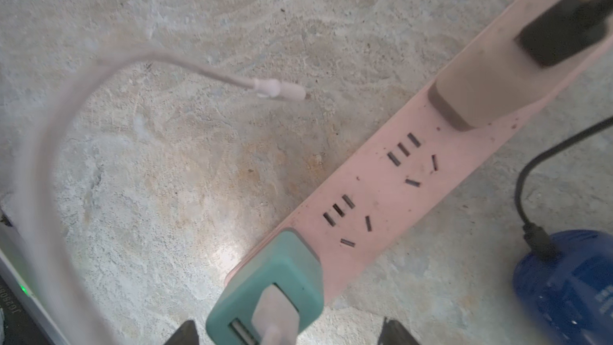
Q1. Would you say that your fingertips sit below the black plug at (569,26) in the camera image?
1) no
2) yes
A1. 2

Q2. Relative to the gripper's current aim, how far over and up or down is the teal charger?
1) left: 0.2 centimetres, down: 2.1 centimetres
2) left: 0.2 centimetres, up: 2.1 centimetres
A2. 2

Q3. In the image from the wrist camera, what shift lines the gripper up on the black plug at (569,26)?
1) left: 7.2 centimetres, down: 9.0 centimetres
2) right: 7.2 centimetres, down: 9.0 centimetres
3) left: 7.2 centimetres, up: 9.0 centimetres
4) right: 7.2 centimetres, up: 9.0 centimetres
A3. 4

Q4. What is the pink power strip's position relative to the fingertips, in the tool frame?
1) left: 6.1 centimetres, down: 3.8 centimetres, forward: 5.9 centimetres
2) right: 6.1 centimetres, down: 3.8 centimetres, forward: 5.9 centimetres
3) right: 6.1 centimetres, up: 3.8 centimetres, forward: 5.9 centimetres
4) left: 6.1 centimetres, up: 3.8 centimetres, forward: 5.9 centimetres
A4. 3

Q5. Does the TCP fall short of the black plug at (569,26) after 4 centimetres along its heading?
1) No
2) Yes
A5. 1

